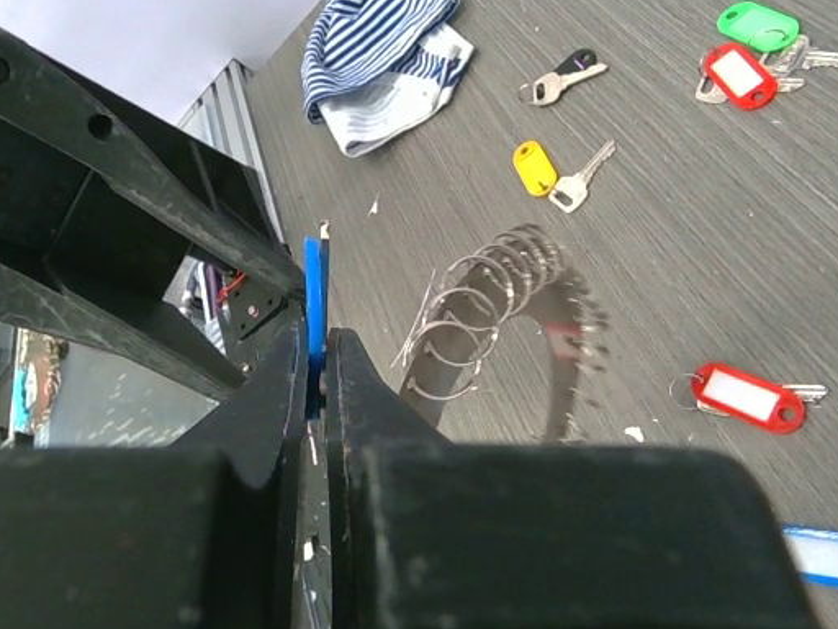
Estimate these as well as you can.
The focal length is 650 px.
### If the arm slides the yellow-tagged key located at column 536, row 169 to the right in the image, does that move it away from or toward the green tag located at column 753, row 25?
toward

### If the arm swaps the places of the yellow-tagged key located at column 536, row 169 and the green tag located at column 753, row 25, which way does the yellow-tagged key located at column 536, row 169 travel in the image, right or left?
right

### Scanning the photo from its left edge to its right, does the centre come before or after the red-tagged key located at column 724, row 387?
before

